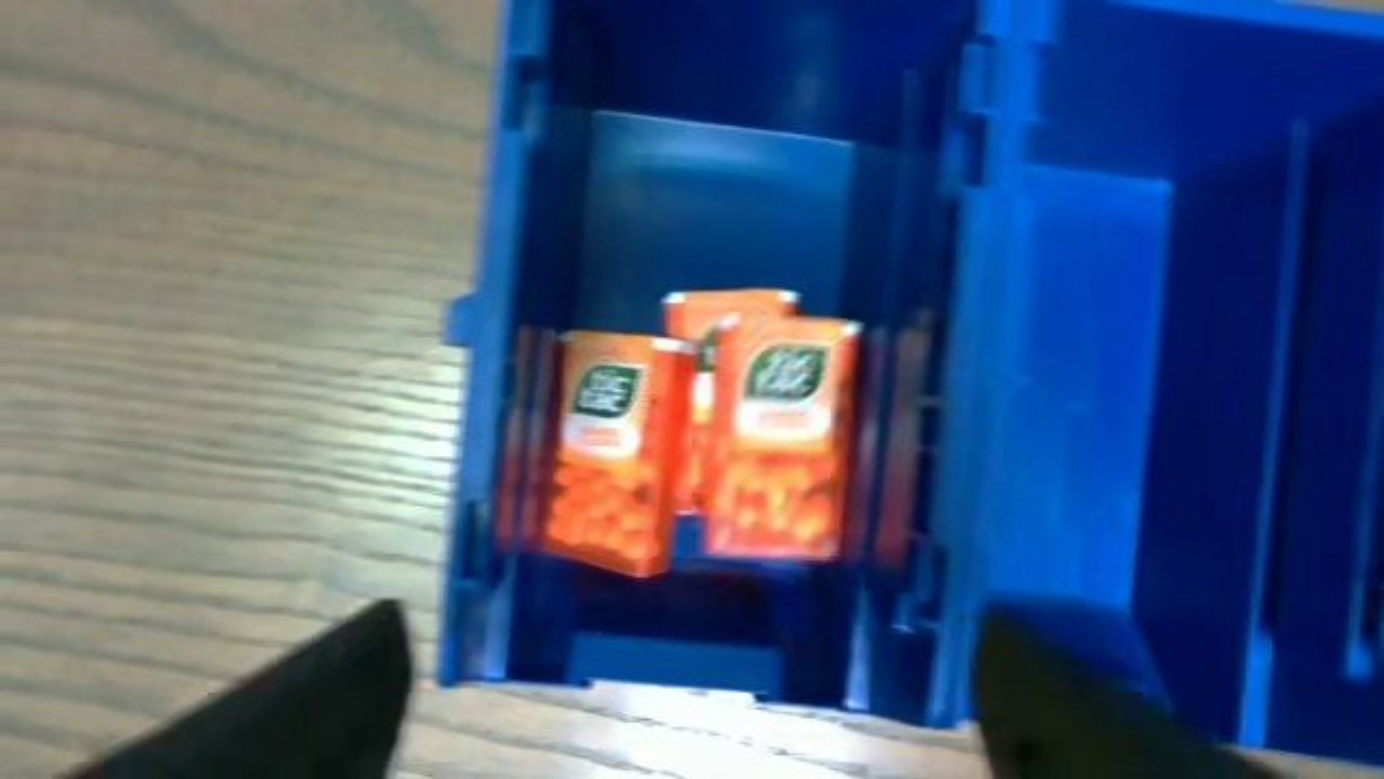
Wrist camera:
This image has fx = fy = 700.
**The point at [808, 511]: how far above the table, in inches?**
1.4

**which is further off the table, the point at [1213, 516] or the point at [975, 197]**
point at [975, 197]

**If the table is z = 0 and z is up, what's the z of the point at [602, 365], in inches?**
1.3

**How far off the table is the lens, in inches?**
8.5

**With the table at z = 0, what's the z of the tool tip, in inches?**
4.7

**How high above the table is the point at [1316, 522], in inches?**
2.3

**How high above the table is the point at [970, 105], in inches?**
3.3

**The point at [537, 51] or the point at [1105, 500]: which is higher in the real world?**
point at [537, 51]

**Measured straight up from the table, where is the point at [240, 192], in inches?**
0.0

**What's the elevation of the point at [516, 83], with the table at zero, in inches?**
3.3

